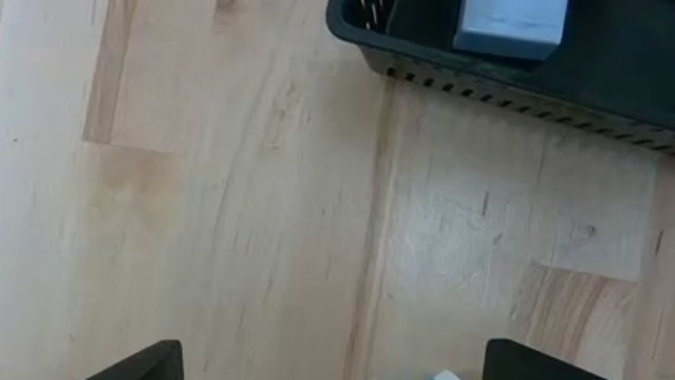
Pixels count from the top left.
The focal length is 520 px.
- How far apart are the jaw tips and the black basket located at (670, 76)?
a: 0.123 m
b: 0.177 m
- b
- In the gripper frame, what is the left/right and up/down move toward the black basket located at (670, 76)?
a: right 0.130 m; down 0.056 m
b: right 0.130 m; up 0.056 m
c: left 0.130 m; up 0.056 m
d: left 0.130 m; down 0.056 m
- b
